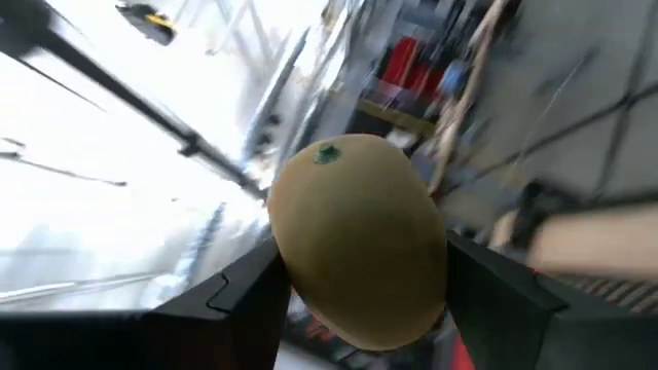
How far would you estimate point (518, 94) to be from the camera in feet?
12.149

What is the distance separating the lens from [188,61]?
296.6cm

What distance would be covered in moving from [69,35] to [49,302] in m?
2.328

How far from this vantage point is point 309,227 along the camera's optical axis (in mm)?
80

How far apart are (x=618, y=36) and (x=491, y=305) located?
3.206 meters

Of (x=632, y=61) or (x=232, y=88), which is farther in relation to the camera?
(x=232, y=88)

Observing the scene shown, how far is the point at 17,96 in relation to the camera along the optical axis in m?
1.756

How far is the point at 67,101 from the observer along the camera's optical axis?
1995 mm

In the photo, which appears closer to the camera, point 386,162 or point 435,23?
point 386,162

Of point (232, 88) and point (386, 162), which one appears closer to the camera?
point (386, 162)

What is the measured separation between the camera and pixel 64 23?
1.278 meters

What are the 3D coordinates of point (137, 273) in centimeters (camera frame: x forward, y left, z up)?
(336.0, 197.8, -88.5)

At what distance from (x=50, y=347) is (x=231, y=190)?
4.289 meters

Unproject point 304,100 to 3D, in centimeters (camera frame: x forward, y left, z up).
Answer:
(521.5, 40.6, 137.3)

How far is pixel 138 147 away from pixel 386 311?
121.09 inches

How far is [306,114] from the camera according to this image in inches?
208.72

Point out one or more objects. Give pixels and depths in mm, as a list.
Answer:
- tan fruit (358, 242): 80 mm

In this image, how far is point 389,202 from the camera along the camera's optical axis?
8.1cm
